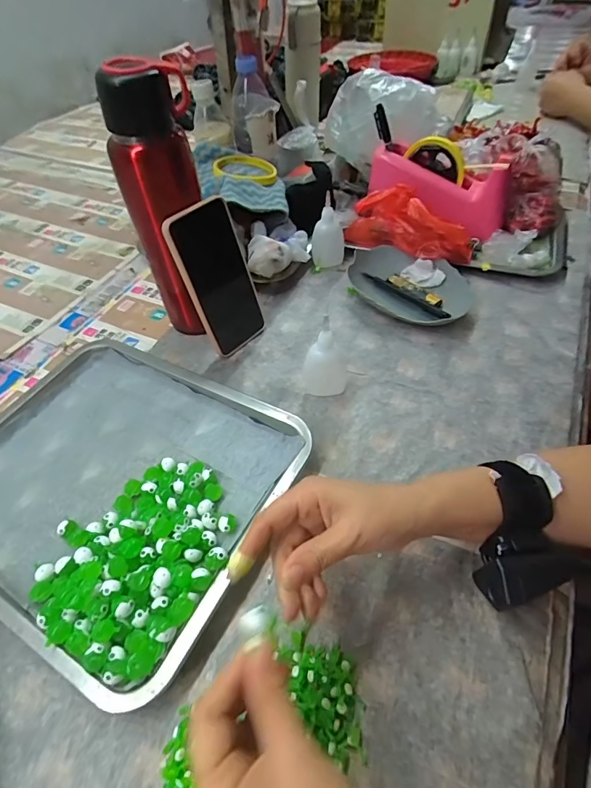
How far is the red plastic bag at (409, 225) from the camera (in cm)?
56.6
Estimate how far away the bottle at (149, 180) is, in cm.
45.2
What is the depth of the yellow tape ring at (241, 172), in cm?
63.7
